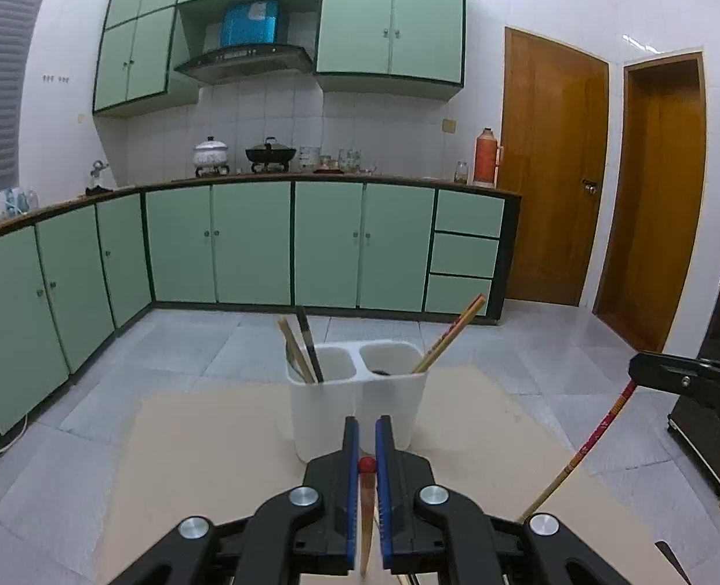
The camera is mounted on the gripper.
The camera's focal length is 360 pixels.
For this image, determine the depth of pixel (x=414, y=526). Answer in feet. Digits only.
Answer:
0.2
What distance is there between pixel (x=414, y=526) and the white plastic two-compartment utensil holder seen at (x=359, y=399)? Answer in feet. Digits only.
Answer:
0.9
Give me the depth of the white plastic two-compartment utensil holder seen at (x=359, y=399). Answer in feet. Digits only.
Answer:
1.1
